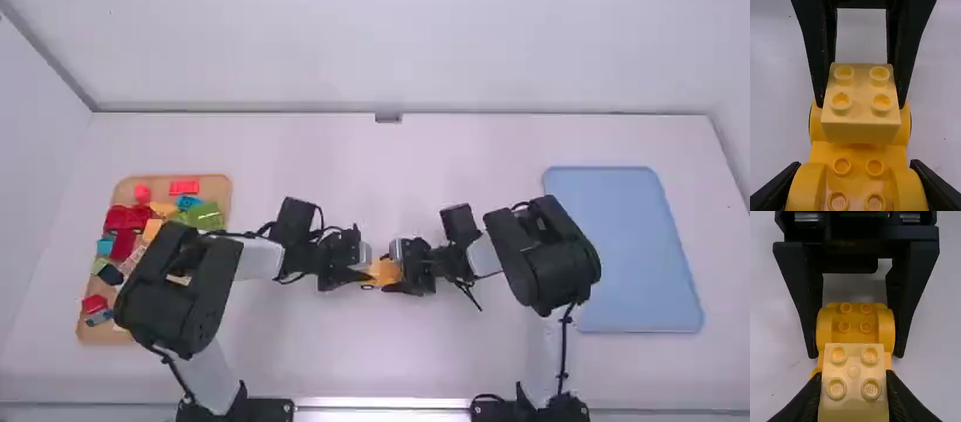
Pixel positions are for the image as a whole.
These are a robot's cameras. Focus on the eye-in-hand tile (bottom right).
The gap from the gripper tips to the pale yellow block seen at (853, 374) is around 1.4 cm.
